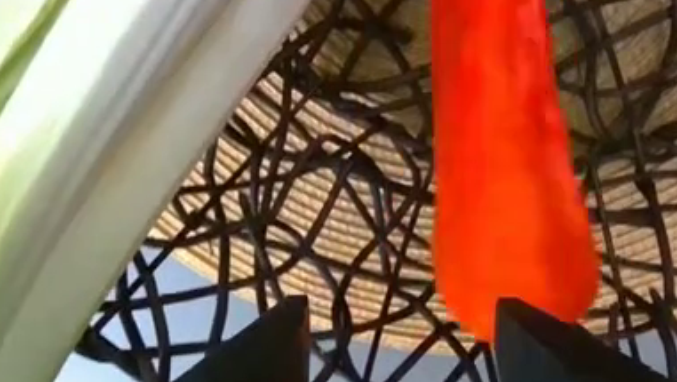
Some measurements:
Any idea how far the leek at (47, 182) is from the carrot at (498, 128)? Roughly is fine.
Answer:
4 in
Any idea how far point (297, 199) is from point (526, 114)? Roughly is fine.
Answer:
3 in
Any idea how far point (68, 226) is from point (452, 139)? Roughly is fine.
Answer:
4 in
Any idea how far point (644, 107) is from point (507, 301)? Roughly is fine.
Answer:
5 in
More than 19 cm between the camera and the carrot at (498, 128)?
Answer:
no
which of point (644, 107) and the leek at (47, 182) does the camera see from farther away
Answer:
point (644, 107)
